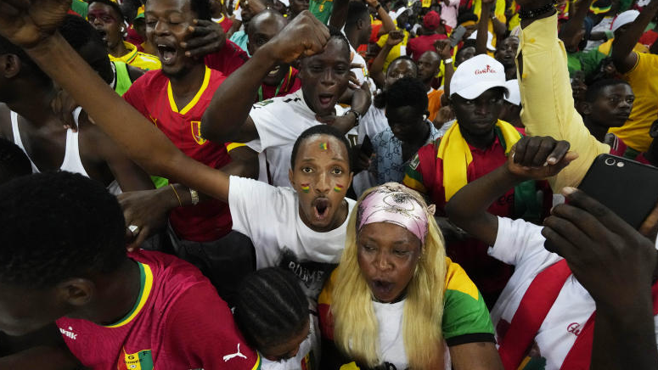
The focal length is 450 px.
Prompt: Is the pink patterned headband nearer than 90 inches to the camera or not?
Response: Yes.

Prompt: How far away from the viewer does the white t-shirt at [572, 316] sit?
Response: 42.2 inches.

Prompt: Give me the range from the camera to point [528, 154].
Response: 39.2 inches.

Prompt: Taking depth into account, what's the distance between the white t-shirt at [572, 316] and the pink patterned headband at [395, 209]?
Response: 19.2 inches.

